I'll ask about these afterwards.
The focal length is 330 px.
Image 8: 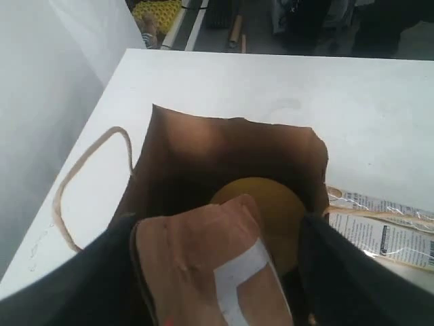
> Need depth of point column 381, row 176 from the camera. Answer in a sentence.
The estimated depth of point column 381, row 176 from the camera is 531 mm.
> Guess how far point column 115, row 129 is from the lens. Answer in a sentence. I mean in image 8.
Point column 115, row 129 is at a depth of 652 mm.
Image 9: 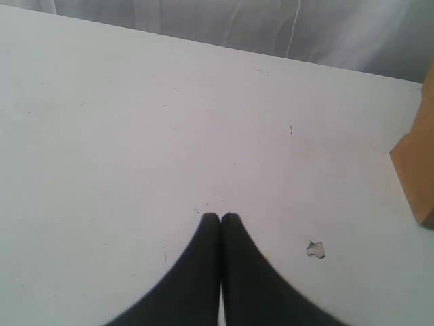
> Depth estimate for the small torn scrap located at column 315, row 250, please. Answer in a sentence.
The camera is separated from the small torn scrap located at column 315, row 250 by 370 mm.
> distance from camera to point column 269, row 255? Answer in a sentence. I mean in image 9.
The image puts point column 269, row 255 at a depth of 355 mm.
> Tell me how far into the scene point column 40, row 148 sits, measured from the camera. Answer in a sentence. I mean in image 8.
Point column 40, row 148 sits 632 mm from the camera.
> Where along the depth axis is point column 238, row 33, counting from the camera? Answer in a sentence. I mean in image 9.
Point column 238, row 33 sits 794 mm from the camera.
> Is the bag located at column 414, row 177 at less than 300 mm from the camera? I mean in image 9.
No
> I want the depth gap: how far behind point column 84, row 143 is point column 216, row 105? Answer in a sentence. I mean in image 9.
Point column 216, row 105 sits deeper in the scene than point column 84, row 143, by 117 mm.
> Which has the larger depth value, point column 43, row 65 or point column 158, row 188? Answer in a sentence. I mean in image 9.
Between point column 43, row 65 and point column 158, row 188, the more distant from the lens is point column 43, row 65.
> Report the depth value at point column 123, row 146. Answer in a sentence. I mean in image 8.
The distance from the camera to point column 123, row 146 is 636 mm.
